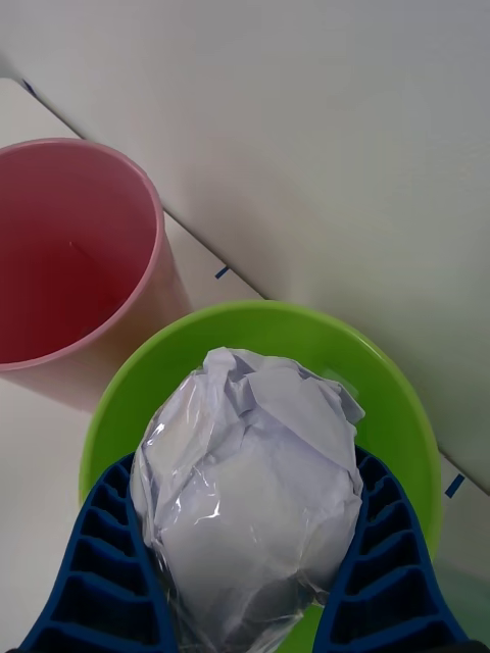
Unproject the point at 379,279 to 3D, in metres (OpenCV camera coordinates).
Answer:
(0.102, -0.037, 0.295)

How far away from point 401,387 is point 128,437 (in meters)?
0.150

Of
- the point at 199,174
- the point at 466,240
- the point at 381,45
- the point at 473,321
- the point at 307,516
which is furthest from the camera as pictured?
the point at 199,174

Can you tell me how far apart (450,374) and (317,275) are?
0.134 m

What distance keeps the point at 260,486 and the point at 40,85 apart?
697 millimetres

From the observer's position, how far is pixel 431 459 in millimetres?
183

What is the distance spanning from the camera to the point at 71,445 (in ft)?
1.350

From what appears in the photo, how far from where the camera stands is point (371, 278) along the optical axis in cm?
30.1

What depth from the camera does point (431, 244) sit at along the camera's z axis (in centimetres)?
23.7

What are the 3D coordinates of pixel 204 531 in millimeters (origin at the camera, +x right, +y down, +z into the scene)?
(-8, 46, 90)

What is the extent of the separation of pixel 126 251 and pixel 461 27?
29.3 centimetres

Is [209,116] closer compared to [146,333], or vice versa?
[146,333]

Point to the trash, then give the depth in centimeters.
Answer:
(251,480), 9.4 centimeters

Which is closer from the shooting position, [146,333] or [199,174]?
[146,333]

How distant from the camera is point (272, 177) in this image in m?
0.311

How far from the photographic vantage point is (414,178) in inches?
8.43

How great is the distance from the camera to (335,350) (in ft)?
0.758

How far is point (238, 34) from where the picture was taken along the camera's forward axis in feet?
0.783
